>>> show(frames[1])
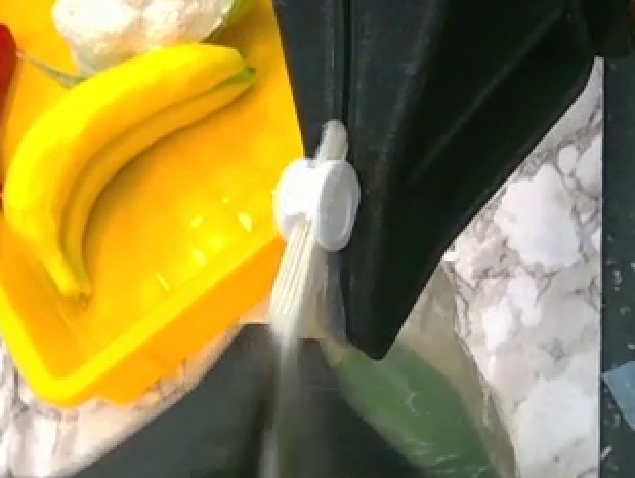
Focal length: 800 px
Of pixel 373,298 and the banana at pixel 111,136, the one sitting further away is the banana at pixel 111,136.
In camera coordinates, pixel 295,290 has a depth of 14 centimetres.
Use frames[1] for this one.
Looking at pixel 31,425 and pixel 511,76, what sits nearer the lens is pixel 511,76.
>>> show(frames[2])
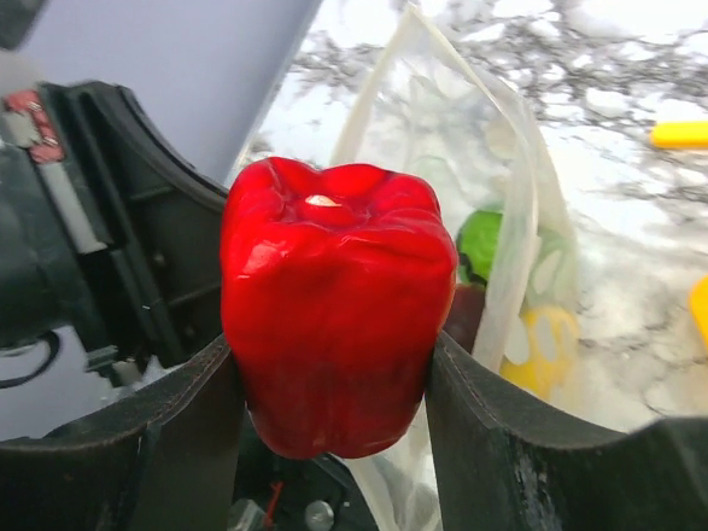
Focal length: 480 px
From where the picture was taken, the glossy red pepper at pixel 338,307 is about 11 centimetres away.
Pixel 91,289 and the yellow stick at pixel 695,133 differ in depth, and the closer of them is pixel 91,289.
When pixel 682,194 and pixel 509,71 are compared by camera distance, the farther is pixel 509,71.
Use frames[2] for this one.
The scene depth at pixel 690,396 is 32 centimetres.
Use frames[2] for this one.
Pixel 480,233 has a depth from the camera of 35 centimetres.
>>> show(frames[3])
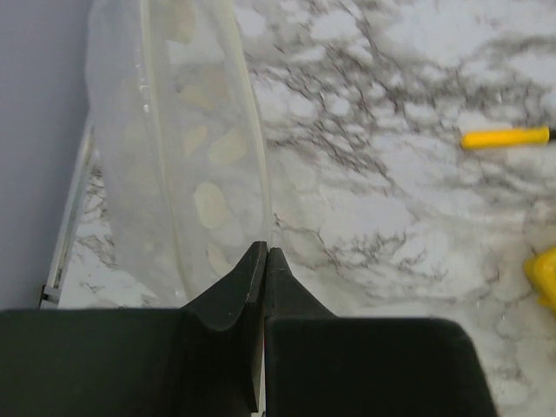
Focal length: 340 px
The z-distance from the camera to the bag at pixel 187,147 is 42 centimetres.
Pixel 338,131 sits 39 centimetres from the camera.
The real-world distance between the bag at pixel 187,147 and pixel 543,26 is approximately 42 centimetres.
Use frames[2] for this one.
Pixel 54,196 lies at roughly 14 centimetres from the camera.
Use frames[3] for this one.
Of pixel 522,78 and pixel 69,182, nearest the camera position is pixel 522,78.
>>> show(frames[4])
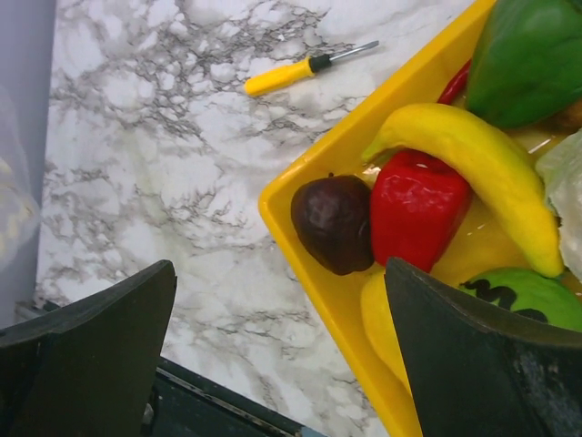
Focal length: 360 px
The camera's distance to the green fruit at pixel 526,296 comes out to 21 centimetres.
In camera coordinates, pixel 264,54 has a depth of 39 centimetres.
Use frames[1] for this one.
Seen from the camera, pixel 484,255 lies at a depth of 41 centimetres.
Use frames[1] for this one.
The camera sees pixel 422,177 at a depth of 16 centimetres.
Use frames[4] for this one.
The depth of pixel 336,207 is 27 centimetres.
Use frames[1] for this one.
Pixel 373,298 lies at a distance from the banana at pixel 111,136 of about 31 centimetres.
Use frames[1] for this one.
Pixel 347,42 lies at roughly 14 centimetres from the camera.
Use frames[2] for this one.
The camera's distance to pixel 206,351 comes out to 12 centimetres.
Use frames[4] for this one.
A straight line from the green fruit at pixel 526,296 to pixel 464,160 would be 9 centimetres long.
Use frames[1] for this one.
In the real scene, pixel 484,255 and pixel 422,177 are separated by 26 centimetres, point to point.
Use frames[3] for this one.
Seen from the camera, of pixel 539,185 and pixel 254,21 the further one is pixel 254,21.
